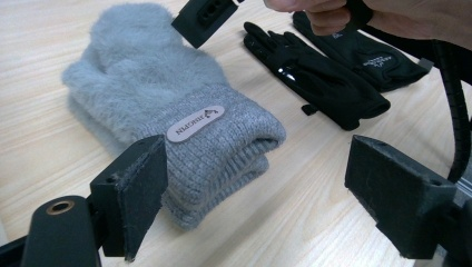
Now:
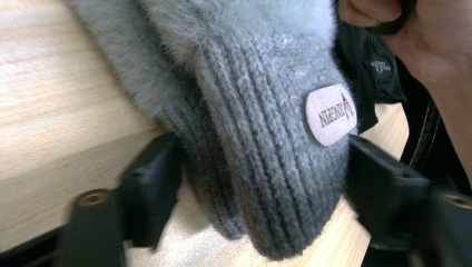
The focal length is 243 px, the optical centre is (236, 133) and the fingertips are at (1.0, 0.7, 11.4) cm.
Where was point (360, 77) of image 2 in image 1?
[351, 81]
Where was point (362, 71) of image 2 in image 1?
[353, 76]
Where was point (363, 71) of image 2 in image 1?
[355, 75]
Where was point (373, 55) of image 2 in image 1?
[364, 57]
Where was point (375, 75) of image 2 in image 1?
[375, 70]
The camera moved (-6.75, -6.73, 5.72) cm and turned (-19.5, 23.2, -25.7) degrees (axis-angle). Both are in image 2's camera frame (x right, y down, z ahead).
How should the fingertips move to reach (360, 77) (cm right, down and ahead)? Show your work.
In image 1: (351, 81)
Lens distortion: small
Corrected for the turn = (351, 81) rotated by (19.5, -23.2, 25.7) degrees = (282, 34)
Disparity in x = 282 - 360 = -78 px
Pixels from centre = 282 - 236 = 46 px
Depth = (focal length * move right - pixels from centre * move ahead) / disparity = (243 * (-6.75) - 46 * 5.72) / (-78) = (-1640.25 - 263.12) / (-78) = -1903.37 / (-78) = 24.4 cm
Right of the camera: about 12.6 cm
Down from the camera: about -5.7 cm
From the fingertips = (right, down, depth) - fingertips = (12.6, -5.7, 24.4) - (1.0, 0.7, 11.4) = (11.6, -6.4, 13.0) cm
Between the fingers? no
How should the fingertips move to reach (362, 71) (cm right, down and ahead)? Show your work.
In image 1: (353, 76)
Lens distortion: small
Corrected for the turn = (353, 76) rotated by (19.5, -23.2, 25.7) degrees = (286, 31)
Disparity in x = 286 - 362 = -76 px
Pixels from centre = 286 - 236 = 50 px
Depth = (focal length * move right - pixels from centre * move ahead) / disparity = (243 * (-6.75) - 50 * 5.72) / (-76) = (-1640.25 - 286) / (-76) = -1926.25 / (-76) = 25.3 cm
Right of the camera = (x - centre x) * depth / focal length = (362 - 236) * 25.3 / 243 = 13.1 cm
Down from the camera = (y - centre y) * depth / focal length = (71 - 133) * 25.3 / 243 = -6.5 cm
From the fingertips = (right, down, depth) - fingertips = (13.1, -6.5, 25.3) - (1.0, 0.7, 11.4) = (12.1, -7.2, 13.9) cm
Between the fingers? no
